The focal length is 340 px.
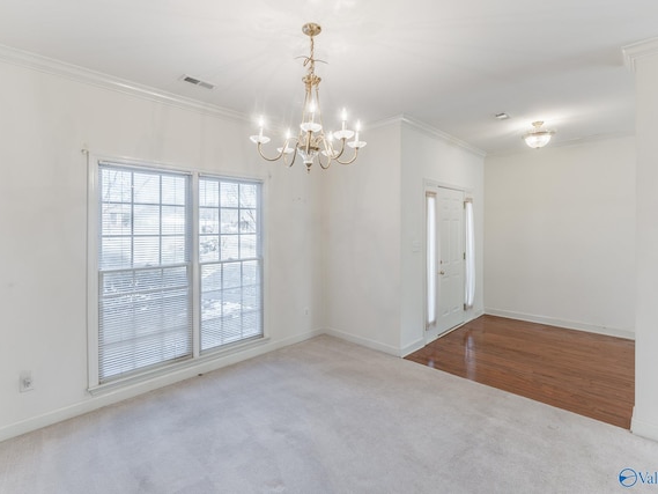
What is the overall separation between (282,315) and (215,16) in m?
3.31

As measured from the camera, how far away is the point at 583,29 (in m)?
2.38

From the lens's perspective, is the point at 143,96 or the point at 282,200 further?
the point at 282,200

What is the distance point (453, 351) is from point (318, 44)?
380cm

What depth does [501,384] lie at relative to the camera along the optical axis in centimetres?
350

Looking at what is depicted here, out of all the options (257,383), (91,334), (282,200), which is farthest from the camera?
(282,200)

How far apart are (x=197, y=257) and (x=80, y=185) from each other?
1.21m

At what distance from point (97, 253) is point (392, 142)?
335cm

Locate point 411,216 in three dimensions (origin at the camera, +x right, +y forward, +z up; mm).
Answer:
(1028, 4357, 379)

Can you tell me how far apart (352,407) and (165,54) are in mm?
3251

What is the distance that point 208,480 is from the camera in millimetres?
2122

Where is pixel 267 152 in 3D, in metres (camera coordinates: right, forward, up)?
(-0.78, 4.32, 1.20)

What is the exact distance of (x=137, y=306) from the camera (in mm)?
3207

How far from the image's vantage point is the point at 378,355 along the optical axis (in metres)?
4.25

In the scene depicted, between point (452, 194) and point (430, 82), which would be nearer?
point (430, 82)

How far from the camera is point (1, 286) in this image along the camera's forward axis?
2507mm

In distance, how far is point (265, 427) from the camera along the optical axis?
2.69m

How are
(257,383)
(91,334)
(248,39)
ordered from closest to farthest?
(248,39), (91,334), (257,383)

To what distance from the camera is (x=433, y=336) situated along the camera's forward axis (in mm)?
4837

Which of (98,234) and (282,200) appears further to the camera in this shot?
(282,200)

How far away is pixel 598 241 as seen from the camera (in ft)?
17.1

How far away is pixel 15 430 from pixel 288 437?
207cm

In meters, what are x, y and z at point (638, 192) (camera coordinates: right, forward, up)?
(2.28, 2.60, 0.40)
